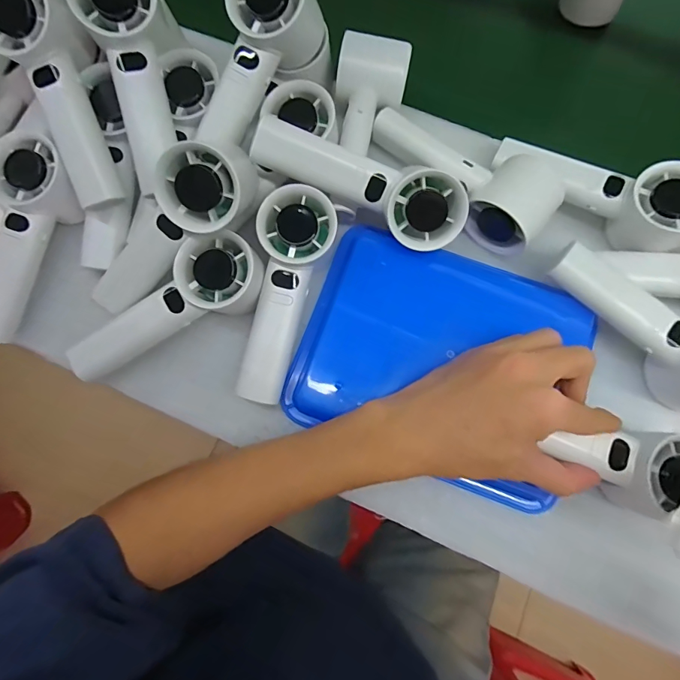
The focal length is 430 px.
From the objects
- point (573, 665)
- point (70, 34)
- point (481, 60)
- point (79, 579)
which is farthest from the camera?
point (573, 665)

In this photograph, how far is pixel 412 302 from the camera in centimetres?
32.7

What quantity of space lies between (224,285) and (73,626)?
0.699 ft

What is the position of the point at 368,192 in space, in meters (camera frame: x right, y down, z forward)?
(0.020, -0.109, 0.304)

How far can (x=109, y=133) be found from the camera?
311 millimetres

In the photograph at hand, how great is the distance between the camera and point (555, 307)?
0.319 m

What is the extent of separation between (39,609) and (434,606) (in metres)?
0.393

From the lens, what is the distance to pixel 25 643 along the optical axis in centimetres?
22.7

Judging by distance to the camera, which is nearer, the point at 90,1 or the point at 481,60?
the point at 90,1

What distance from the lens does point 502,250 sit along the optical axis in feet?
1.122

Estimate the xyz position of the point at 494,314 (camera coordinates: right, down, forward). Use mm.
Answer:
(116, -21, 322)

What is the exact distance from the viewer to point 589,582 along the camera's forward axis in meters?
0.329

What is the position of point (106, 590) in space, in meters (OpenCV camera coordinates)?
(-0.140, 0.149, 0.263)

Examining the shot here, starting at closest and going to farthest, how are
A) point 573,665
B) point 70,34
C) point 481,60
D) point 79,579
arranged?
point 79,579 < point 70,34 < point 481,60 < point 573,665

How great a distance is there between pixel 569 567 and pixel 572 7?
512mm

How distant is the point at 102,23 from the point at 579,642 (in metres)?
1.268

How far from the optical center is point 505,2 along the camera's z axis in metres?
0.480

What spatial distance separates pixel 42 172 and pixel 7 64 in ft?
0.331

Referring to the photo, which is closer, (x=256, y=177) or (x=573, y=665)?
(x=256, y=177)

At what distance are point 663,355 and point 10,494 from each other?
1141 mm

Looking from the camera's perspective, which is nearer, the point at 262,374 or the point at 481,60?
the point at 262,374

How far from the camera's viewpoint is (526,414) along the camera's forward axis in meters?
0.244

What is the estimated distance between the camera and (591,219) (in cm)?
35.6
